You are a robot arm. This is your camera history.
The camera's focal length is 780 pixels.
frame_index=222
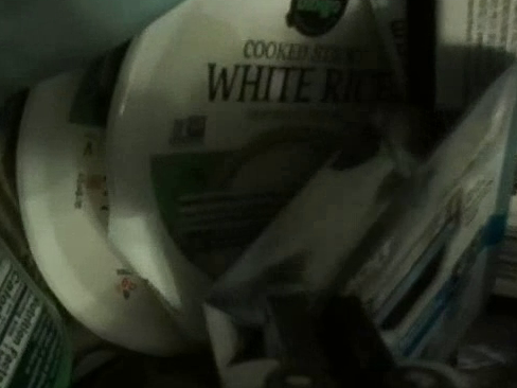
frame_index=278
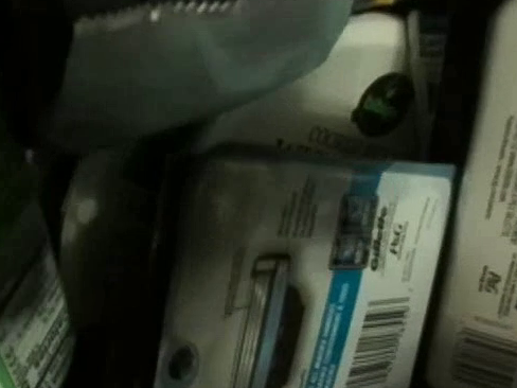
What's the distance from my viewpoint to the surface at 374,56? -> 9.9in
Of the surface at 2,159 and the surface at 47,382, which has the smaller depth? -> the surface at 2,159
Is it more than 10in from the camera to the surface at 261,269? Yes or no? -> no
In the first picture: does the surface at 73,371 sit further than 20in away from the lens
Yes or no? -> no
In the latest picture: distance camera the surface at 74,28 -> 5.8in
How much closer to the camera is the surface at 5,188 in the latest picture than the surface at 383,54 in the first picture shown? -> 3.7in
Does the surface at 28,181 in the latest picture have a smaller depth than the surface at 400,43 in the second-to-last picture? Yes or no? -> yes
